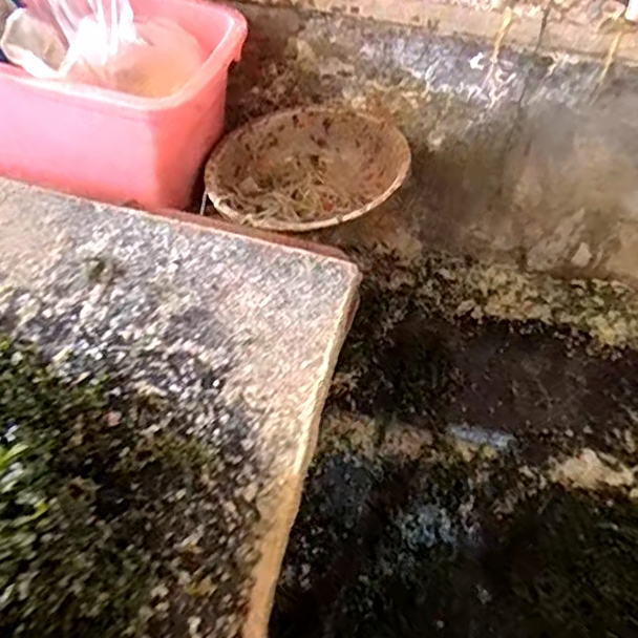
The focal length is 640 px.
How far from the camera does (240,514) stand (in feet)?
1.278

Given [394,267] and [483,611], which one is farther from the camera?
[394,267]

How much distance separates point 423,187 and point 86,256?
1.365ft

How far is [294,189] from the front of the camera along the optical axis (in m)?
0.667

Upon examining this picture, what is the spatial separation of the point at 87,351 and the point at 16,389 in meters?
0.051

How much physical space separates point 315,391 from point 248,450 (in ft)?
0.191

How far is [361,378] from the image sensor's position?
0.688m

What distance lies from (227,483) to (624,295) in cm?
56.3

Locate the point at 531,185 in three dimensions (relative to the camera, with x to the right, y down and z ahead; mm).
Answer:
(234, -147, 702)

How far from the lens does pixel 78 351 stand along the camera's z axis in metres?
0.440

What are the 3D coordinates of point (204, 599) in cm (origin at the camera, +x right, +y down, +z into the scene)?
(-6.6, 16.2, 36.7)

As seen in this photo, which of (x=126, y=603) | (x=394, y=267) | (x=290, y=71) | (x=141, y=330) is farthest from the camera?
(x=394, y=267)

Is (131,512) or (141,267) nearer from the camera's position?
(131,512)

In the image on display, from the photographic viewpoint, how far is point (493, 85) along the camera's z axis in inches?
24.85

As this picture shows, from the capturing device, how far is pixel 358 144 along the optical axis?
707 millimetres

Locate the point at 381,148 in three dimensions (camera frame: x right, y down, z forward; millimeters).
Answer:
(66, -180, 672)

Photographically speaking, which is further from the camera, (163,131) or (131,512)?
(163,131)

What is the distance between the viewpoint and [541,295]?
770 millimetres

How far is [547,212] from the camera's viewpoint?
709mm

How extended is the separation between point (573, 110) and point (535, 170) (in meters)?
0.077

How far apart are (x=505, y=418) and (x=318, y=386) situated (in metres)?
0.308

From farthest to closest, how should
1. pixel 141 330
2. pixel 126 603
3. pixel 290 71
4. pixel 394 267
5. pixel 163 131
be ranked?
pixel 394 267, pixel 290 71, pixel 163 131, pixel 141 330, pixel 126 603

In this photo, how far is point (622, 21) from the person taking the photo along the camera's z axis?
56.1cm
